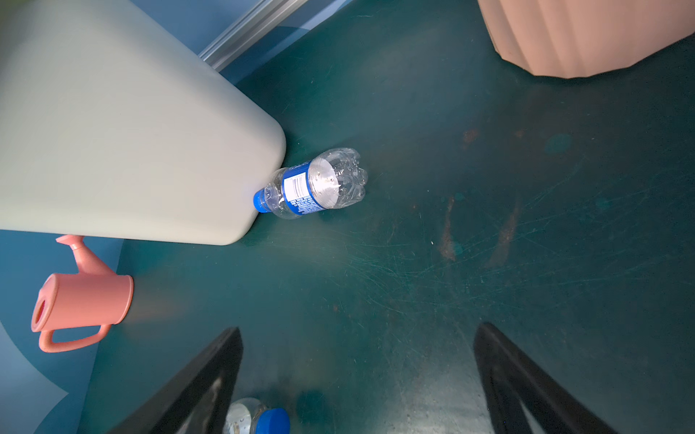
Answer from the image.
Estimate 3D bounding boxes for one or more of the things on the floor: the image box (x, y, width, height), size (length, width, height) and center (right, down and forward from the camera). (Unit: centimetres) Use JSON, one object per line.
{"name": "clear plastic bottle", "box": [254, 148, 113, 71], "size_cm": [14.9, 5.3, 5.9], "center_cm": [-4.8, -2.5, 29.4]}

